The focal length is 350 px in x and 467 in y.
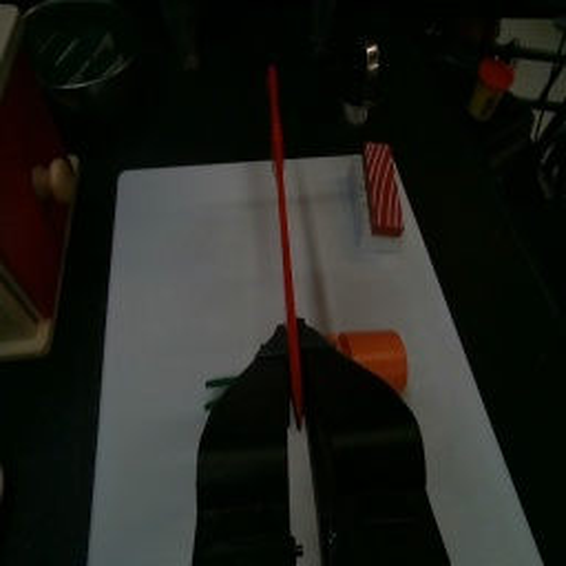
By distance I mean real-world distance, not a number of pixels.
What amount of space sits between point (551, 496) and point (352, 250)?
0.20m

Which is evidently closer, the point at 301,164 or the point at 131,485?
the point at 131,485

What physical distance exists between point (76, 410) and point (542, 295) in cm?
38.6

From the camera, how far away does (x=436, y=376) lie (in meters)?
0.27

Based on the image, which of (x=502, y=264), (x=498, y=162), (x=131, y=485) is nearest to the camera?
(x=131, y=485)

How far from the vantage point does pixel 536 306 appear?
30.4 centimetres

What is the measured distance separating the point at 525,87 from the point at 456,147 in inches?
66.13

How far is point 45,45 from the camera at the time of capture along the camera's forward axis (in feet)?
1.09

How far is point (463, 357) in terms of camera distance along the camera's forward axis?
27.5 centimetres

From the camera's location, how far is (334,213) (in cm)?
32.2

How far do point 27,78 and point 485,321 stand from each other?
0.37m

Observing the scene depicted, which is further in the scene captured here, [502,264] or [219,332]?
[502,264]

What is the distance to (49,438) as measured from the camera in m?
0.22

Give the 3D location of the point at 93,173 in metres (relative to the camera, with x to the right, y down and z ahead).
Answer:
(-0.174, -0.078, 0.315)

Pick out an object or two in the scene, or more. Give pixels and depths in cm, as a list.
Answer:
- white cutting board (197, 266): 28.4 cm

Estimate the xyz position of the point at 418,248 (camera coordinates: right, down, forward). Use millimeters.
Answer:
(123, -26, 316)

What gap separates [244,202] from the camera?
1.038ft

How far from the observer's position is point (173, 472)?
0.724 feet
